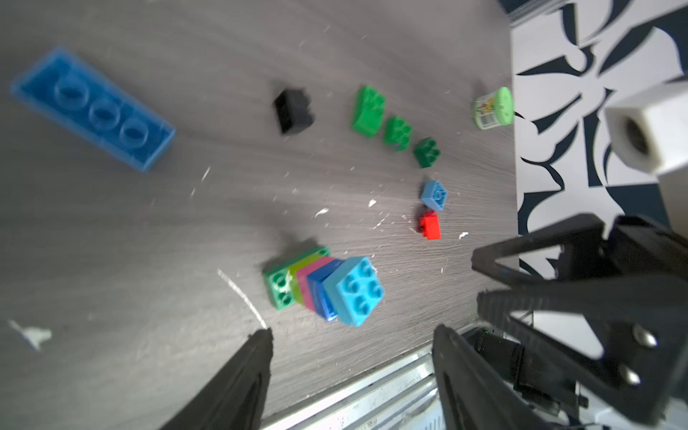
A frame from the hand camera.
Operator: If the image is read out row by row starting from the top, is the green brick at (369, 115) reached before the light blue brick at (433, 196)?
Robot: yes
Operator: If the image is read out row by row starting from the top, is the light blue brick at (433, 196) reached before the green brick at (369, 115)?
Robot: no
